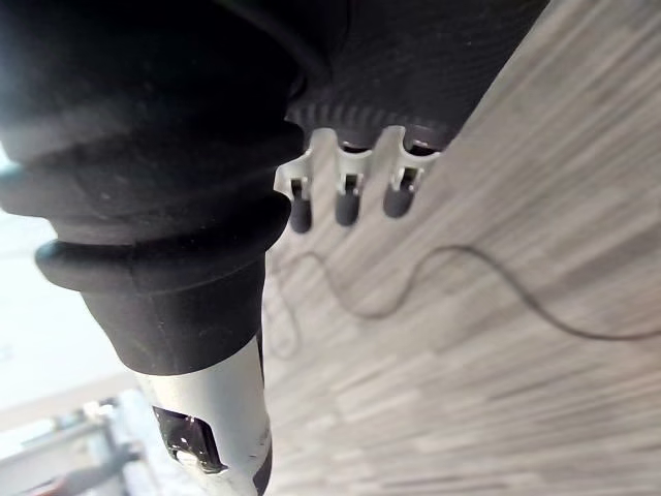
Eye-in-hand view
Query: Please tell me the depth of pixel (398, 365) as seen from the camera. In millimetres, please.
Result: 768mm.
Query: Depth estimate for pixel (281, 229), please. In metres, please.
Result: 0.063m.
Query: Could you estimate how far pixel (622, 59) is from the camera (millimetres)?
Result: 390mm.
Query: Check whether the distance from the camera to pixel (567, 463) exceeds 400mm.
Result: Yes.
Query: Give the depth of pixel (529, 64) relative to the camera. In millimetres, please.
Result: 467mm.
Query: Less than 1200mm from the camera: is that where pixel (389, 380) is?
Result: Yes.
